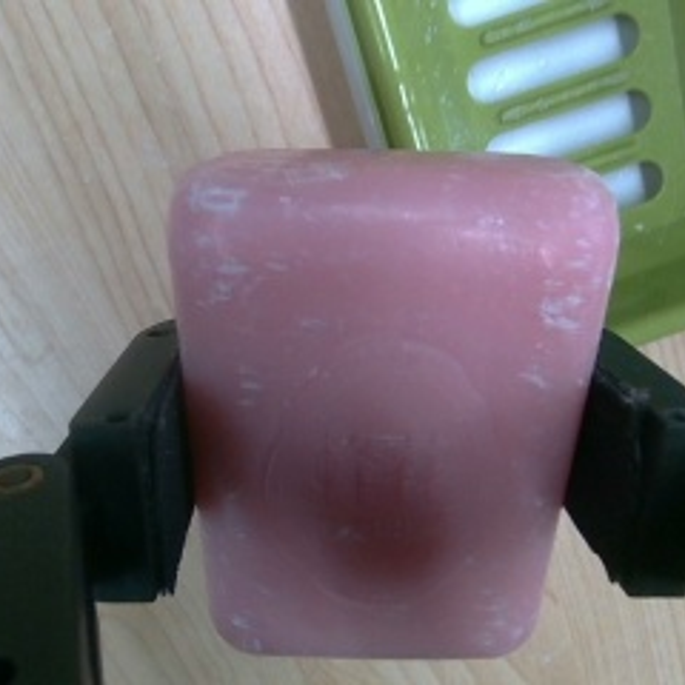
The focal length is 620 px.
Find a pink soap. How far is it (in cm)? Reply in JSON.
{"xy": [392, 275], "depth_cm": 6.6}
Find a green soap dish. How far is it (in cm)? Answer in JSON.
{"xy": [672, 92], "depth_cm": 14.4}
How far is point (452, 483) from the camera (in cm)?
7.5
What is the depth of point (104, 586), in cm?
7.1
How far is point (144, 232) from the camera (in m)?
0.15
